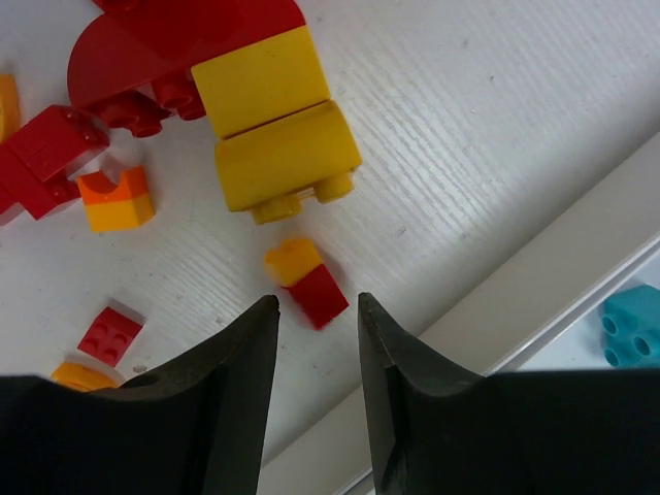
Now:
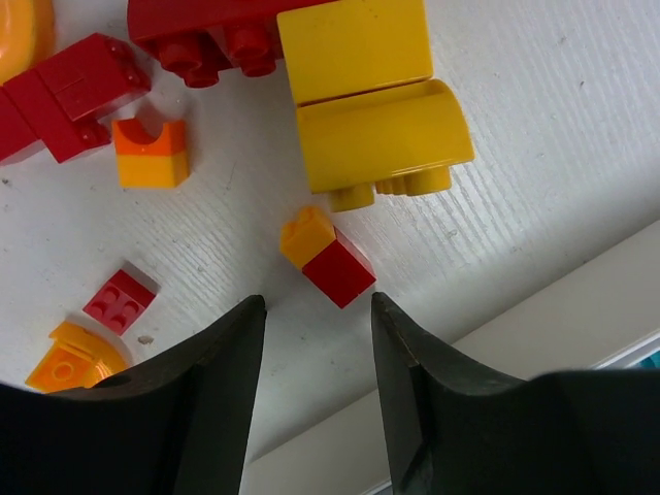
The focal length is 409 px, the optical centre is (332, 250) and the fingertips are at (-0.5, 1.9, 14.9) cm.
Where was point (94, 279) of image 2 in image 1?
[84, 319]
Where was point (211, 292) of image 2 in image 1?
[192, 316]
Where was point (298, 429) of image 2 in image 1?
[296, 433]
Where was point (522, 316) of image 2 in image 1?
[480, 296]
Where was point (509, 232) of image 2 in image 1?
[455, 221]
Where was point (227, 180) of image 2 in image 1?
[189, 213]
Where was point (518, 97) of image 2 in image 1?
[436, 99]
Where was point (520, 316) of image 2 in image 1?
[479, 297]
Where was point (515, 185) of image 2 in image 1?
[451, 177]
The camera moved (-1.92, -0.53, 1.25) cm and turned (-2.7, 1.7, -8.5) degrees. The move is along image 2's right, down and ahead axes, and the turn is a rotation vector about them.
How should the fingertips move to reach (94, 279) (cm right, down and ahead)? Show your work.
In image 1: (84, 319)
Lens distortion: small
Corrected for the turn = (84, 319) rotated by (2.7, -1.7, 8.5) degrees = (62, 262)
Disparity in x = 62 - 94 = -32 px
Pixels from centre = 62 - 332 = -270 px
Depth = (focal length * move right - pixels from centre * move ahead) / disparity = (409 * (-1.92) - (-270) * 1.25) / (-32) = (-785.28 - (-337.5)) / (-32) = -447.78 / (-32) = 14.0 cm
Right of the camera = (x - centre x) * depth / focal length = (94 - 332) * 14.0 / 409 = -8.1 cm
Down from the camera = (y - centre y) * depth / focal length = (279 - 250) * 14.0 / 409 = 1.0 cm
From the fingertips = (right, down, depth) - fingertips = (-8.1, 1.0, 14.0) - (-0.5, 1.9, 14.9) = (-7.6, -0.9, -0.9) cm
Would closing now pinch that exact spot? no
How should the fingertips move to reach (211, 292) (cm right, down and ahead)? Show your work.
In image 1: (192, 316)
Lens distortion: small
Corrected for the turn = (192, 316) rotated by (2.7, -1.7, 8.5) degrees = (172, 275)
Disparity in x = 172 - 211 = -39 px
Pixels from centre = 172 - 332 = -160 px
Depth = (focal length * move right - pixels from centre * move ahead) / disparity = (409 * (-1.92) - (-160) * 1.25) / (-39) = (-785.28 - (-200)) / (-39) = -585.28 / (-39) = 15.0 cm
Right of the camera = (x - centre x) * depth / focal length = (211 - 332) * 15.0 / 409 = -4.4 cm
Down from the camera = (y - centre y) * depth / focal length = (292 - 250) * 15.0 / 409 = 1.5 cm
From the fingertips = (right, down, depth) - fingertips = (-4.4, 1.5, 15.0) - (-0.5, 1.9, 14.9) = (-3.9, -0.4, 0.1) cm
Would closing now pinch that exact spot? maybe
